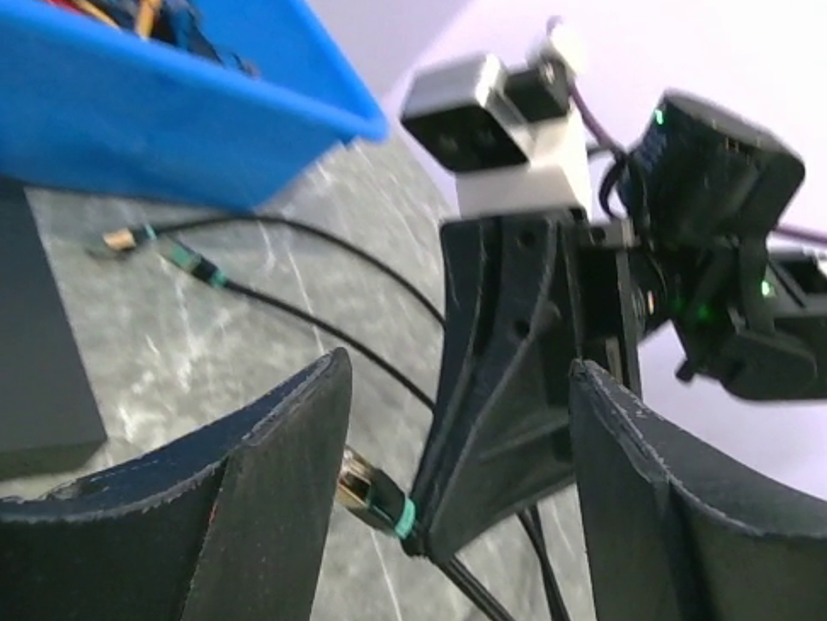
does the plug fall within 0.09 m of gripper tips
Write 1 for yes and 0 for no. 1
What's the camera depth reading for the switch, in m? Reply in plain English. I'd say 0.279 m.
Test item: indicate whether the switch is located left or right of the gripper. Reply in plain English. Left, that's it.
